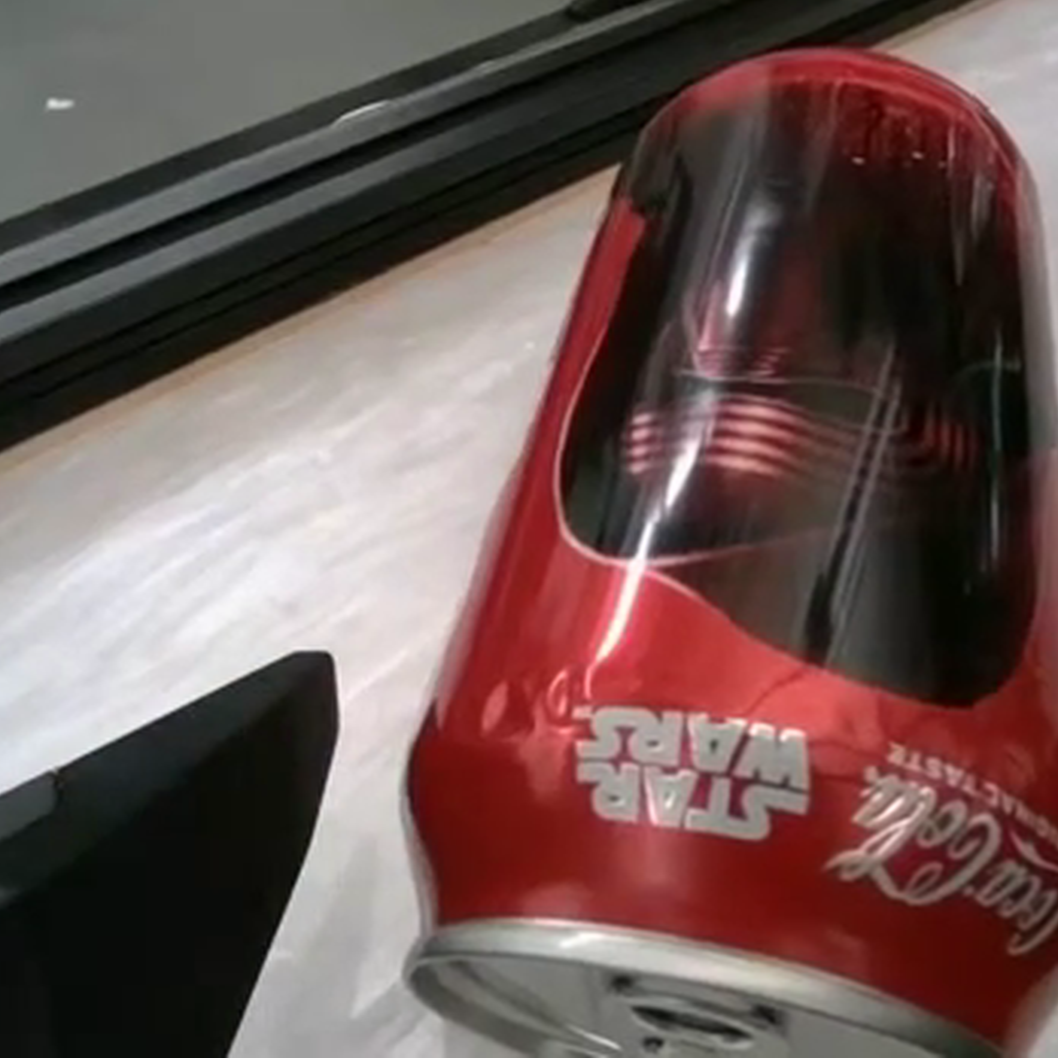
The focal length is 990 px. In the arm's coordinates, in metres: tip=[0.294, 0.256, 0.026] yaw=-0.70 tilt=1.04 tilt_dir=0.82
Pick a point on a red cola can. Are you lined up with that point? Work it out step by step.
Red cola can: pixel (749, 764)
Going straight down, the gripper lands at: (683, 692)
Offset right in the picture ≈ -0.001 m
Offset up in the picture ≈ -0.023 m
Picture right, in the arm's axes = (cos(yaw), sin(yaw)) = (cos(-0.70), sin(-0.70)) = (0.765, -0.644)
Picture up, in the arm's axes = (-sin(yaw), cos(yaw)) = (0.644, 0.765)
Move = offset right * picture right + offset up * picture up = -0.001 * (0.765, -0.644) + (-0.023) * (0.644, 0.765) = (-0.016, -0.017) m
Target = tip + move = (0.294, 0.256) + (-0.016, -0.017) = (0.278, 0.239) m
Length of the move = sqrt((-0.016)^2 + (-0.017)^2) = 0.023 m
Lined up (within 0.02 m)? 0.023 >= 0.02, so no
